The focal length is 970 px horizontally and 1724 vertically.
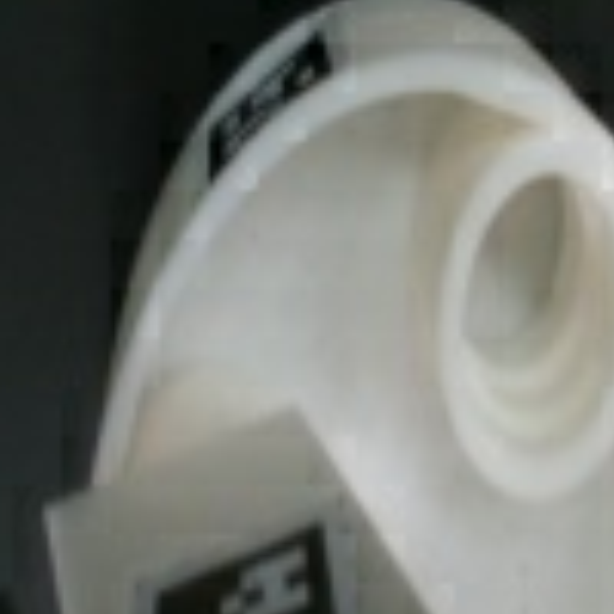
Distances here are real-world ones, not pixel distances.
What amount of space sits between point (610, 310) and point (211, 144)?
0.063 m

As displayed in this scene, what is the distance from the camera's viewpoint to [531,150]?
0.138 metres

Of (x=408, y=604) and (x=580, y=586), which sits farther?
(x=580, y=586)

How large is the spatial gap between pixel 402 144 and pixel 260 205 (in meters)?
0.023

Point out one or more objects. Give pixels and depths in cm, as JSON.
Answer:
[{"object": "seat", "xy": [377, 334], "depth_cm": 16.3}]

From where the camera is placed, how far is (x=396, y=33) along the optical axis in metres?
0.142

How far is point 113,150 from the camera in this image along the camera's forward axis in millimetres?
161

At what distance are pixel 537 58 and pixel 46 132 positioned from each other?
81mm

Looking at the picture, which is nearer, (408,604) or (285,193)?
(408,604)

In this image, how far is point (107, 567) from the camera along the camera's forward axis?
0.124 metres

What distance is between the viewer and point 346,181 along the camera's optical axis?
155 millimetres

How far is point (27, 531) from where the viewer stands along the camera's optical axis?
17.3 cm

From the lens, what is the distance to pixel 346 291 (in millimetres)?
160

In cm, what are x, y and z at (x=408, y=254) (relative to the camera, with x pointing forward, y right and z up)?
(16.0, 1.7, 0.5)

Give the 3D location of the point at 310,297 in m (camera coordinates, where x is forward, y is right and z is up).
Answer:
(0.160, 0.001, 0.001)

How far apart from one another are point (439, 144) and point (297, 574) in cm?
5.6

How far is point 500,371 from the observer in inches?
6.38
